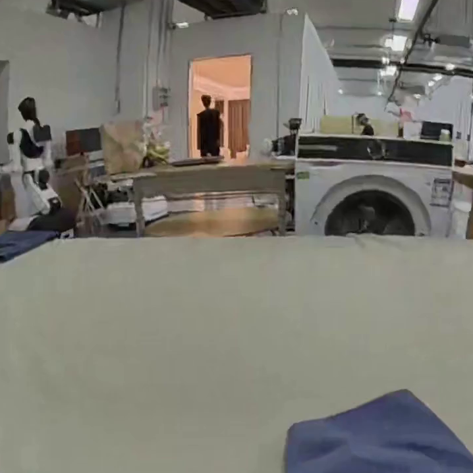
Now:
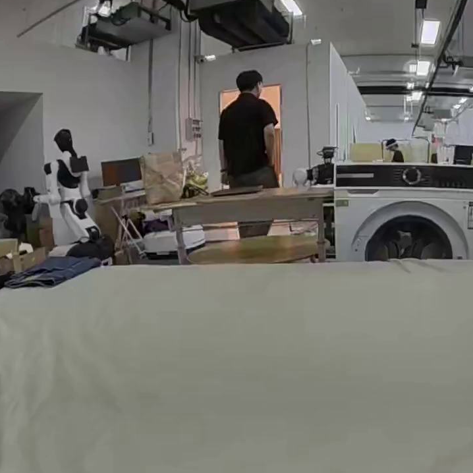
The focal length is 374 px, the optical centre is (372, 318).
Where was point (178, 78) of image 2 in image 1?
[148, 46]
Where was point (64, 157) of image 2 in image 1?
[28, 126]
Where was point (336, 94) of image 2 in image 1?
[308, 66]
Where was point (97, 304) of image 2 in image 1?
[48, 280]
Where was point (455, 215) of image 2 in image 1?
[419, 191]
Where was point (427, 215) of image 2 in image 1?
[390, 190]
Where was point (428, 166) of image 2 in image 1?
[394, 141]
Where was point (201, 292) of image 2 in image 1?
[153, 266]
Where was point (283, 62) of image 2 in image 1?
[256, 32]
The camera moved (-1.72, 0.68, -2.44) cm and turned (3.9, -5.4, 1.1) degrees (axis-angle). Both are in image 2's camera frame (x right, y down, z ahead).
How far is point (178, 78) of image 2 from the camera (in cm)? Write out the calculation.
Match in image 1: (148, 46)
Lens distortion: too large to triangulate
Depth ≈ 469.7 cm
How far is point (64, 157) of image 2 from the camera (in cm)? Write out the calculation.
Match in image 1: (28, 126)
Lens distortion: too large to triangulate
Depth ≈ 262.1 cm
